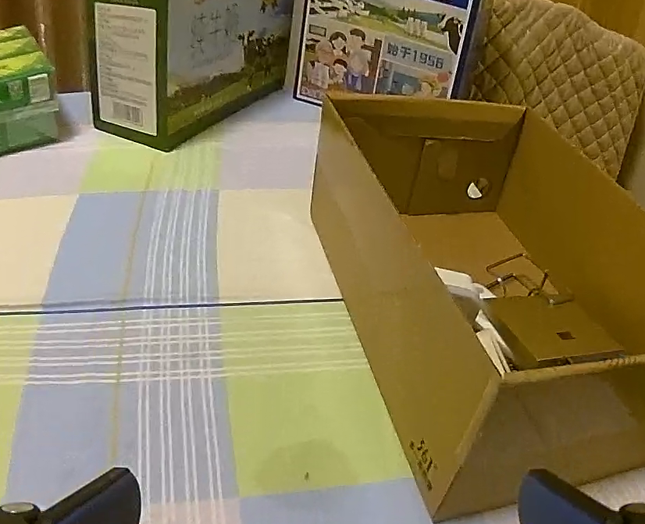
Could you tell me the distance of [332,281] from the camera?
1.630 ft

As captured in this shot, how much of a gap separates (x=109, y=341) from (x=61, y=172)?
0.27 metres

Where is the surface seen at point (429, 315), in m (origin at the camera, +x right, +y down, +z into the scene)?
(0.058, 0.028, 0.310)

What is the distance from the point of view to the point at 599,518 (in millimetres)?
91

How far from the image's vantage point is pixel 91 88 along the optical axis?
64.5 centimetres

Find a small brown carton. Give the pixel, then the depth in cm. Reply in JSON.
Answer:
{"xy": [561, 332], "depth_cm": 41.9}

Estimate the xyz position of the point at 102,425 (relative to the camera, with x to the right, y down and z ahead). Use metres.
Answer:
(-0.144, 0.103, 0.351)

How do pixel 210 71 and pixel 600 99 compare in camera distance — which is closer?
pixel 210 71

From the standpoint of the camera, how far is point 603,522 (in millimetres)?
90

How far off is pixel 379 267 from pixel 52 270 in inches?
11.08

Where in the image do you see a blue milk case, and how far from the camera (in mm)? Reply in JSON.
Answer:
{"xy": [393, 8], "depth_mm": 672}

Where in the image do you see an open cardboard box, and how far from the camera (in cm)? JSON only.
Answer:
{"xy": [401, 320], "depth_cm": 35.0}

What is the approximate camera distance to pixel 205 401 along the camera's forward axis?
0.38 meters

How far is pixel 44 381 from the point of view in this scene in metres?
0.37

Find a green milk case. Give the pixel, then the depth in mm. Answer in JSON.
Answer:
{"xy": [190, 47], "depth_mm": 604}

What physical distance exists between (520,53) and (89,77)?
597 mm

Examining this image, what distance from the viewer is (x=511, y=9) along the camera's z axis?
769mm

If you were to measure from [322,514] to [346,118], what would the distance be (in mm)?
335

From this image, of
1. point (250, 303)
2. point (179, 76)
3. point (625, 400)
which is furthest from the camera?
point (179, 76)

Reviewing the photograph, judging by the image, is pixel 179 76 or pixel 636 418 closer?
pixel 636 418

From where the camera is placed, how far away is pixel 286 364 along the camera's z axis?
0.42m
